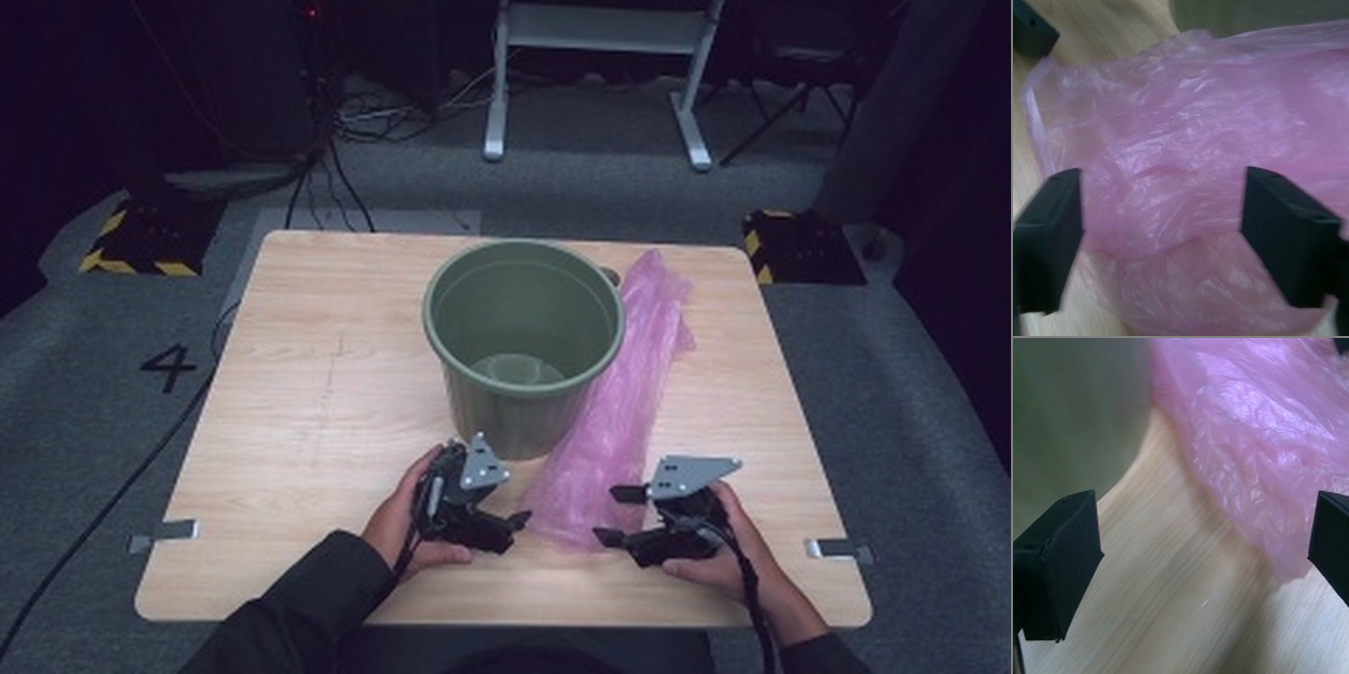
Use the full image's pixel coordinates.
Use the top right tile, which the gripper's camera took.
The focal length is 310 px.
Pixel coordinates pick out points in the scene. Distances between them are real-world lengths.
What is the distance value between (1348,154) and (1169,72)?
10.1cm

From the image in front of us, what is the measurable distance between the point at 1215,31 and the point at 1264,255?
0.160 meters

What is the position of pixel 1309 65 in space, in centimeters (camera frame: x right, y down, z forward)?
(7.2, -5.9, 18.5)

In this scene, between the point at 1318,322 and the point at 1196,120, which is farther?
the point at 1196,120

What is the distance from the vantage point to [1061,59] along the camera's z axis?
0.182 metres

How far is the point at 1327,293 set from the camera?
2.88 inches

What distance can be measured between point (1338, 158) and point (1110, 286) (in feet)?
0.387

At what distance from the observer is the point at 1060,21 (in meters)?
0.203

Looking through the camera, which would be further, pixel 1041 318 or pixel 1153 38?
pixel 1153 38

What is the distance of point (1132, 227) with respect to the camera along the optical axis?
12.5 centimetres

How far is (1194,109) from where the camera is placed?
16.6cm

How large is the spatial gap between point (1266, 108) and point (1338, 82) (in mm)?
46

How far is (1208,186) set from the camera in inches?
5.15

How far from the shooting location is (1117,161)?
0.467ft

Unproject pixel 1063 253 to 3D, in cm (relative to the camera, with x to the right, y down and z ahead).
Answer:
(-2.9, 2.1, 7.1)

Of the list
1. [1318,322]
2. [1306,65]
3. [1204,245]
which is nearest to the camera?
[1318,322]

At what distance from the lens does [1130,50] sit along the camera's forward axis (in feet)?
0.613

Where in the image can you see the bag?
(1206, 140)
